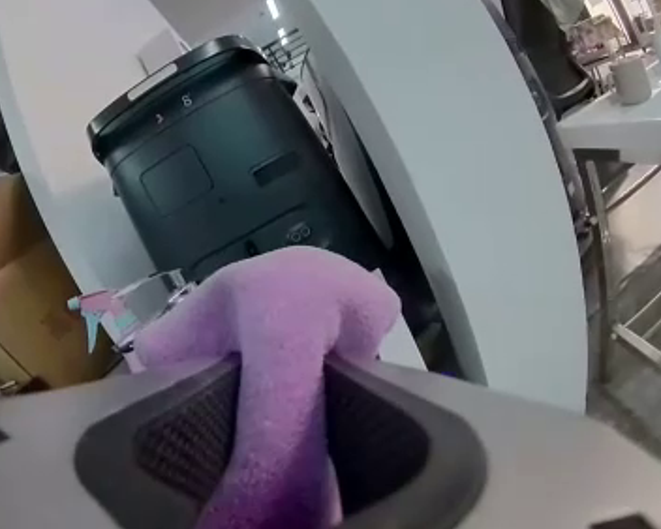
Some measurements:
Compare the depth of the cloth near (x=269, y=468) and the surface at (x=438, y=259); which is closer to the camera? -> cloth near (x=269, y=468)
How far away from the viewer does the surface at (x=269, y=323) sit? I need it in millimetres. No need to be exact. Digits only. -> 102
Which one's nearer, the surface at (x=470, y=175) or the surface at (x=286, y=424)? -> surface at (x=286, y=424)
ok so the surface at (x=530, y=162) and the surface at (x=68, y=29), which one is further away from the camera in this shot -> surface at (x=68, y=29)
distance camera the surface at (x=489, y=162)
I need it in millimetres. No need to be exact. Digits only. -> 327
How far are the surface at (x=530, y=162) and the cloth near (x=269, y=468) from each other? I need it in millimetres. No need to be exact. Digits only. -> 421
